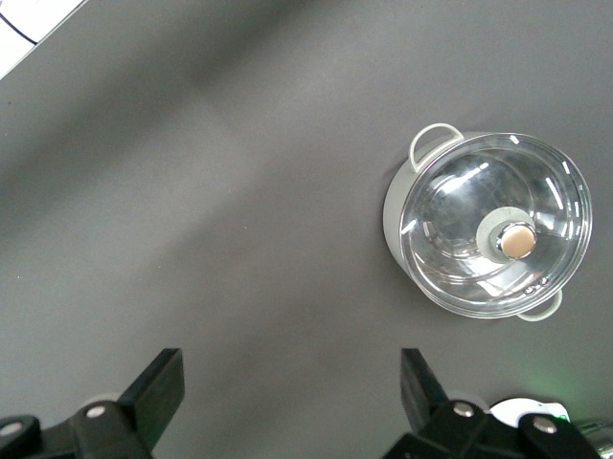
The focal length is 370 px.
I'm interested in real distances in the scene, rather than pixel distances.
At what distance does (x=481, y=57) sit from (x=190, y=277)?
571 mm

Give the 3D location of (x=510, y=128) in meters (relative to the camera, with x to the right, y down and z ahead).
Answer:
(0.307, -0.157, 0.563)

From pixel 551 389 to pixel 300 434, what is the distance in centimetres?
45.8

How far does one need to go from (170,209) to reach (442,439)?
57.8 cm

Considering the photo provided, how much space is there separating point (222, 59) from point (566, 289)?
2.183 feet

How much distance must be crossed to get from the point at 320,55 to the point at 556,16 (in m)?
0.343

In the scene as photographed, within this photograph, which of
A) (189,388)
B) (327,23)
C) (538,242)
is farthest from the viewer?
(189,388)

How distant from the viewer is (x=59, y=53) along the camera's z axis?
1.828 ft

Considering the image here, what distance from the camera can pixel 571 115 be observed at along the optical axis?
557 millimetres

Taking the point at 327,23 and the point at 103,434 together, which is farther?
the point at 327,23

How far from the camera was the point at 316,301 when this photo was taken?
627 millimetres

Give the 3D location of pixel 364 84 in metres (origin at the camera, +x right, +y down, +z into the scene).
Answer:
(0.083, -0.220, 0.555)

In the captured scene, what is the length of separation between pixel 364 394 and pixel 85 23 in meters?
0.751

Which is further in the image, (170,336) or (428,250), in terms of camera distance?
(170,336)

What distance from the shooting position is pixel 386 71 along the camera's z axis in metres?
0.550

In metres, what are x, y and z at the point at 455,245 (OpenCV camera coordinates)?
(0.227, 0.023, 0.576)

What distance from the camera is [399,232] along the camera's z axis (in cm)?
46.9

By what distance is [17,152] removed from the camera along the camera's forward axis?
23.20 inches

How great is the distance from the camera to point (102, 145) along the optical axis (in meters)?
0.584

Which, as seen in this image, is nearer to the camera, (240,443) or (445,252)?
(445,252)

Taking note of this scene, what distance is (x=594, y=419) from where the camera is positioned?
2.178 feet

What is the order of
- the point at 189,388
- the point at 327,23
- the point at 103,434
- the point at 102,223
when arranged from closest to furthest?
the point at 103,434 → the point at 327,23 → the point at 102,223 → the point at 189,388

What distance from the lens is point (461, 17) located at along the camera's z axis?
53.3 cm
